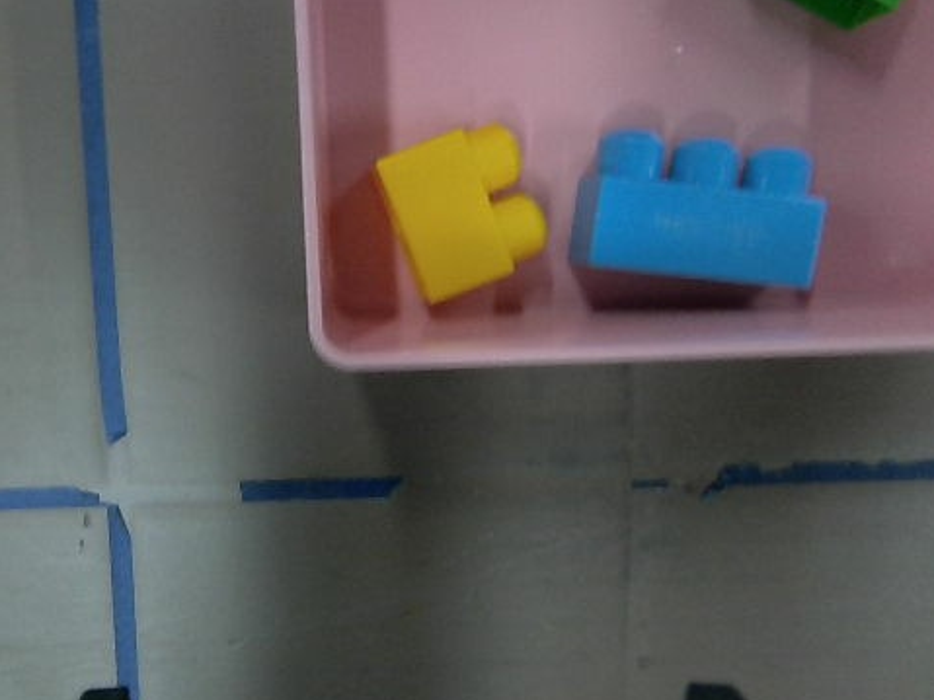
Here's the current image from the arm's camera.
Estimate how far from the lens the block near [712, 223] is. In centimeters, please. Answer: It's 37.1 centimeters away.
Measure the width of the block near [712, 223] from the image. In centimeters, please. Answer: 5.8 centimeters
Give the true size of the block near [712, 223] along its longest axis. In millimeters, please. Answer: Probably 101 millimeters.
